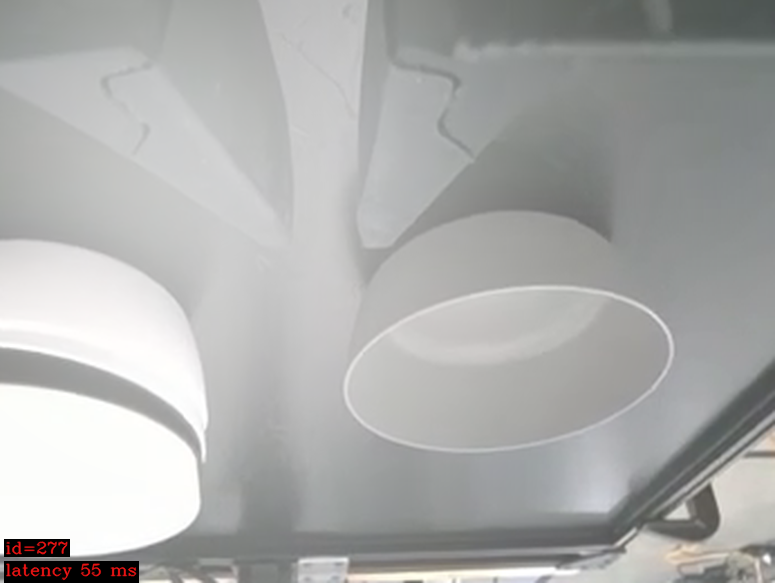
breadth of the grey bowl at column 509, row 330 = 15.3 cm
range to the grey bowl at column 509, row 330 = 43.1 cm
